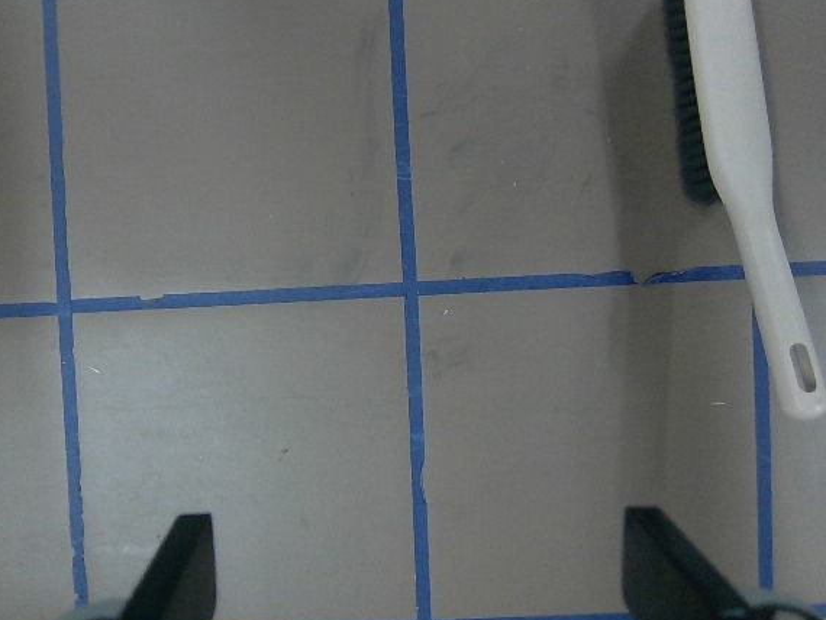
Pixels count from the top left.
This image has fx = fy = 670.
Prompt: Distance and direction, both horizontal and vertical, from the gripper's aim to the brush, in centimetres?
Response: Right: 20.5 cm, then up: 12.3 cm

Prompt: Please estimate how far the brush lies ahead of the gripper tips along its pointing axis. Give it in centimetres.
Response: 25.7 cm

